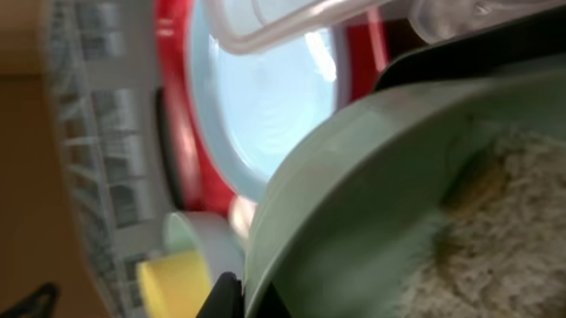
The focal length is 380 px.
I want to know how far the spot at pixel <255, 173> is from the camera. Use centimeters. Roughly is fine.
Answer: 30 centimeters
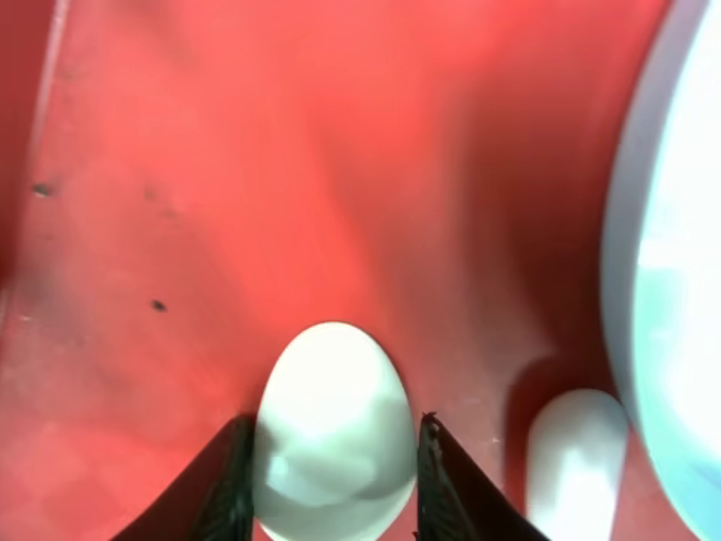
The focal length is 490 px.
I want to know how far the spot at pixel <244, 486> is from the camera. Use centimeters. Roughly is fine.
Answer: 8 centimeters
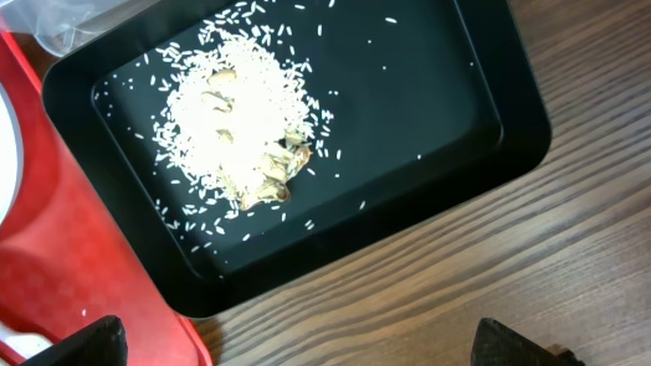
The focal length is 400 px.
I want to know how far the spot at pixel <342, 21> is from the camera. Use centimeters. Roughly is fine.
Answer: 26 centimeters
